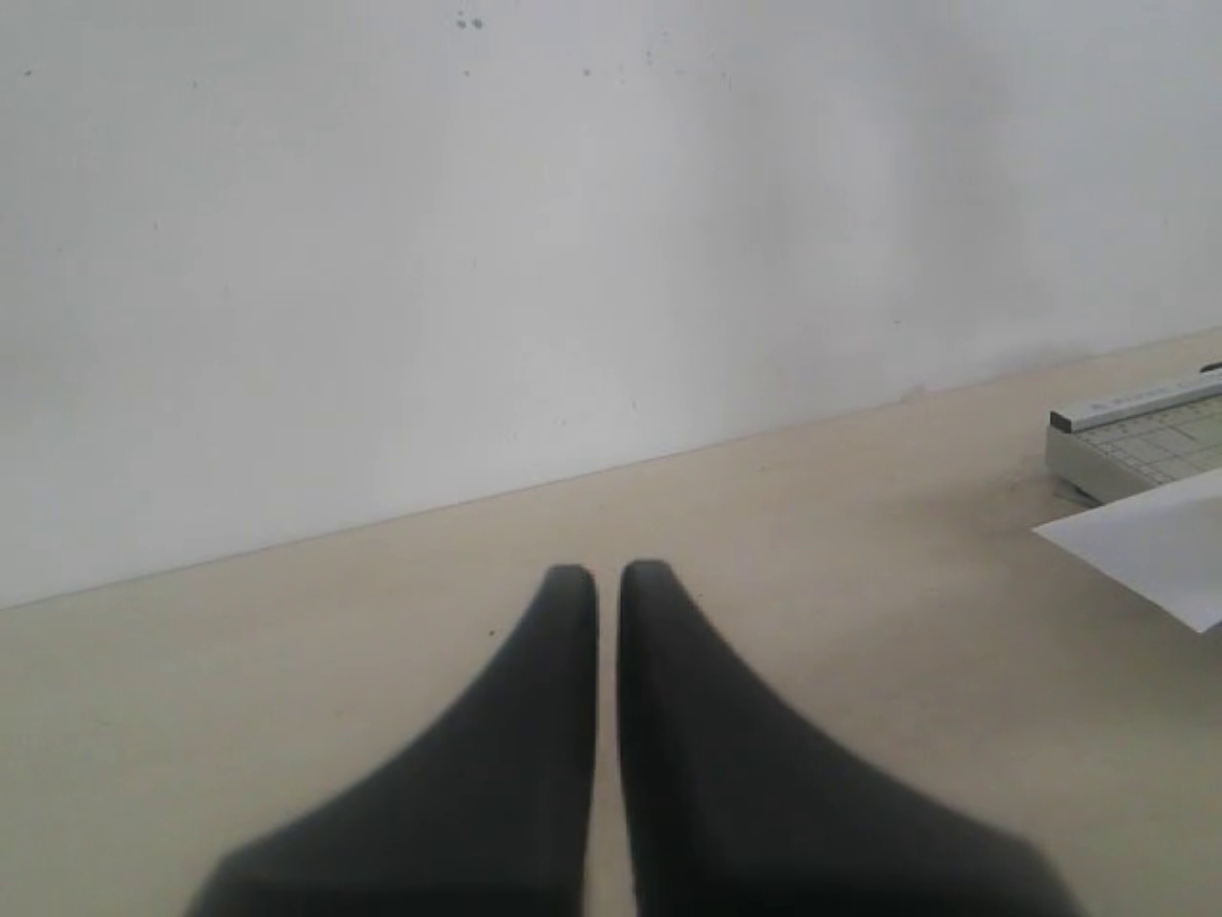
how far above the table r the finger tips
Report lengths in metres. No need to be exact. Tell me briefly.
The drop is 0.25 m.
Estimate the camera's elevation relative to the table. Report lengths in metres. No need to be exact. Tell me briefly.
It's 0.33 m up.
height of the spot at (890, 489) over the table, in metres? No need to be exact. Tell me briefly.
It's 0.00 m up.
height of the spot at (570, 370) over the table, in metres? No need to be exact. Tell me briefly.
Its height is 0.08 m.
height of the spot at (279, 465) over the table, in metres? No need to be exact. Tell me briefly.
It's 0.05 m up.
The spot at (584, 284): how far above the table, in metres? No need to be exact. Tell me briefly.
It's 0.14 m up.
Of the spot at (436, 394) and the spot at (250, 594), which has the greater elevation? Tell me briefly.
The spot at (436, 394) is higher.
